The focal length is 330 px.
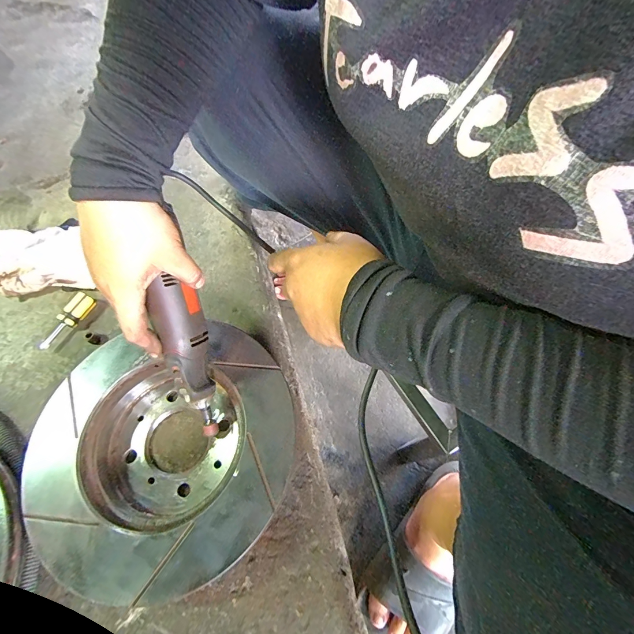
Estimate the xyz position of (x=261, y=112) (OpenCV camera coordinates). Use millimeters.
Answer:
(-53, -193, 316)

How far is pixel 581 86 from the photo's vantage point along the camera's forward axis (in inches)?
3.76

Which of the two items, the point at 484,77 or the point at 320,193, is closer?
the point at 484,77

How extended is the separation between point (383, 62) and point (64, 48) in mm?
979

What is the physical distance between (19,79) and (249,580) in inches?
39.76

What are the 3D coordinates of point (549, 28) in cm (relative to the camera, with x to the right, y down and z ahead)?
(7.1, -8.8, 10.2)

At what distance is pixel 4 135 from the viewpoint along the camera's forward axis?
615 mm

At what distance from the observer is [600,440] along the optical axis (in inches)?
5.31

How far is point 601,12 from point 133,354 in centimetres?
40.8

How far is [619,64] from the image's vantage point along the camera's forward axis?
8.7 centimetres

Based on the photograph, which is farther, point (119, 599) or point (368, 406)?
point (368, 406)

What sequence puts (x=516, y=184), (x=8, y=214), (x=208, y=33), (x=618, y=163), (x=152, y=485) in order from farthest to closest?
(x=8, y=214), (x=152, y=485), (x=208, y=33), (x=516, y=184), (x=618, y=163)

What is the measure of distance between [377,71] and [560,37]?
77 millimetres

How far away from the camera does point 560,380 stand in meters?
0.147

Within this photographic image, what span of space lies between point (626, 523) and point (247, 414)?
0.932 ft

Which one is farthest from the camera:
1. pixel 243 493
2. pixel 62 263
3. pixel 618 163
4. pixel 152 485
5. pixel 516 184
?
pixel 62 263

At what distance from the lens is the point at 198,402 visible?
333 mm

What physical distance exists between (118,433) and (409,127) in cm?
39.2

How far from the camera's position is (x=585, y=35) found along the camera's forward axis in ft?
0.309

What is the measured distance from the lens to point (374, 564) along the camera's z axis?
1.562 feet

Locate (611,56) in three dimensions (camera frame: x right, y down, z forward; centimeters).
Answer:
(7.8, -6.9, 8.8)

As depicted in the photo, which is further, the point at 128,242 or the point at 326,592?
the point at 326,592

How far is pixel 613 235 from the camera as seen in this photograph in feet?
0.340
